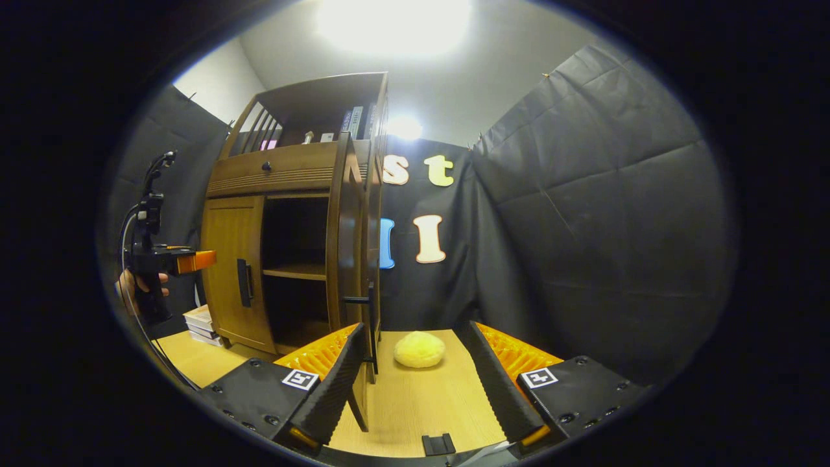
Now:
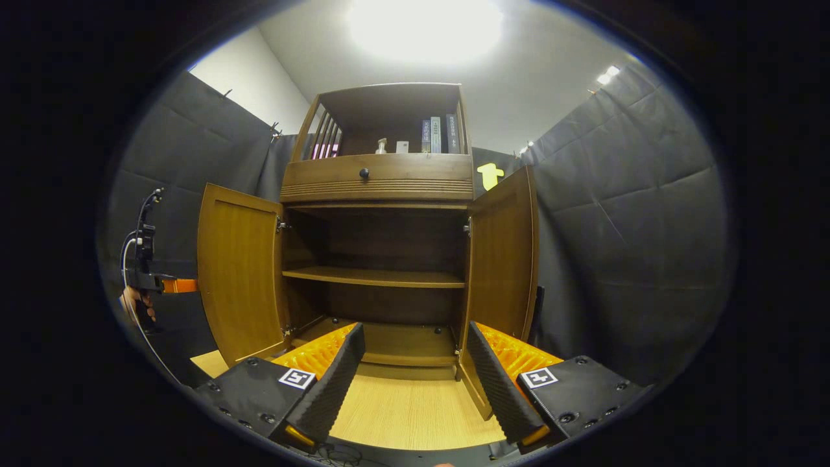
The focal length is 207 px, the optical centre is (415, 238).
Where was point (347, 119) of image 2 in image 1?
[286, 114]
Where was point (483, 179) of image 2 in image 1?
[429, 172]
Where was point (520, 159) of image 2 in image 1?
[472, 150]
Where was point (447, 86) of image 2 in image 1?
[374, 75]
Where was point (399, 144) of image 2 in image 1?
[324, 136]
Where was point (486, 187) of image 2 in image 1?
[433, 180]
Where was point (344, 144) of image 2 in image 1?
[282, 140]
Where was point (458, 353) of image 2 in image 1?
hidden
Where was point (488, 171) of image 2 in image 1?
[436, 163]
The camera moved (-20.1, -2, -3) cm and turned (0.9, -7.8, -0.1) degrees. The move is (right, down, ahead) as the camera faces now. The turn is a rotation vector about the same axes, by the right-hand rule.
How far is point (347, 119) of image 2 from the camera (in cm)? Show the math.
Match in image 1: (286, 114)
Lens distortion: too large to triangulate
Depth ≈ 80.1 cm
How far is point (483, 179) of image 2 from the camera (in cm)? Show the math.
Match in image 1: (429, 172)
Lens distortion: too large to triangulate
Depth ≈ 136.3 cm
